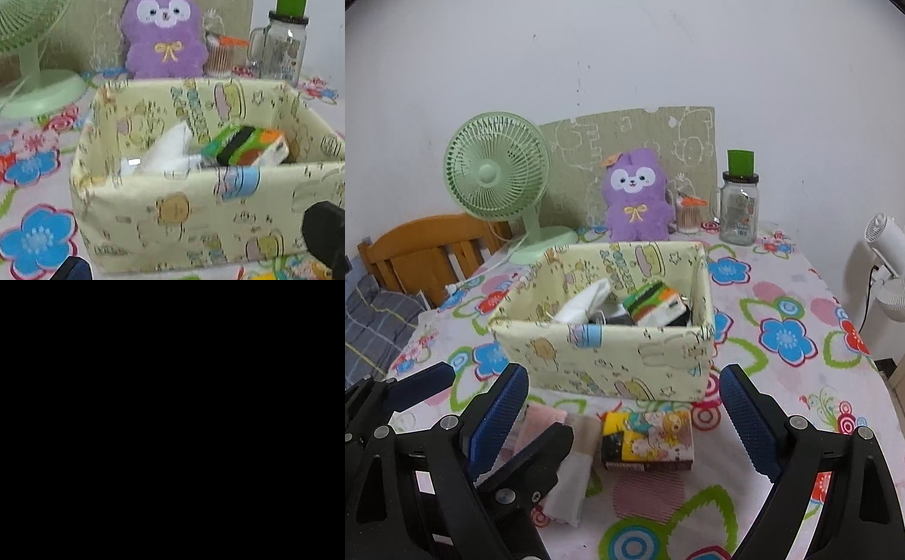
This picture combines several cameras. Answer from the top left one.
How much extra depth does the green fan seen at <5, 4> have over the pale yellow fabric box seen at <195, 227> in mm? 134 mm.
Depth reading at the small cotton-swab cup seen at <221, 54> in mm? 551 mm.
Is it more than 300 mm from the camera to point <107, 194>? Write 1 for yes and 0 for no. 0
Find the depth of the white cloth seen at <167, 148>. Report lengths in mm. 246 mm.
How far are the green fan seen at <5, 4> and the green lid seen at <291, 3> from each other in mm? 432 mm.
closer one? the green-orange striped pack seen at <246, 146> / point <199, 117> The green-orange striped pack seen at <246, 146>.
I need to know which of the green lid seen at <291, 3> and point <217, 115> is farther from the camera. The green lid seen at <291, 3>.
